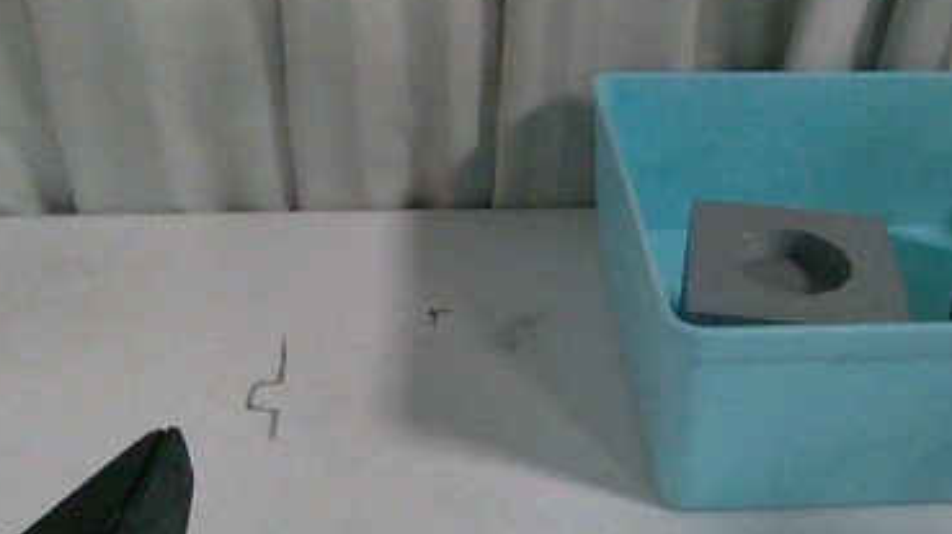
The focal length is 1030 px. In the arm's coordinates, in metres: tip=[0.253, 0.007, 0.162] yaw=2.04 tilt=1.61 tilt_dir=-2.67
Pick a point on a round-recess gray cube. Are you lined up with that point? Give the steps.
Round-recess gray cube: at (793, 269)
Spot straight below the gripper: below the picture
Error right in the picture ≈ 0.132 m
Error up in the picture ≈ 0.322 m
Picture right, in the arm's axes = (cos(yaw), sin(yaw)) = (cos(2.04), sin(2.04)) = (-0.452, 0.892)
Picture up, in the arm's axes = (-sin(yaw), cos(yaw)) = (-0.892, -0.452)
Move = error right × picture right + error up × picture up = 0.132 × (-0.452, 0.892) + 0.322 × (-0.892, -0.452) = (-0.347, -0.028) m
Target = tip + move = (0.253, 0.007) + (-0.347, -0.028) = (-0.094, -0.021) m
Distance to move = √((-0.347)² + (-0.028)²) = 0.348 m
Lined up (within 0.02 m)? 0.348 ≥ 0.02, so no
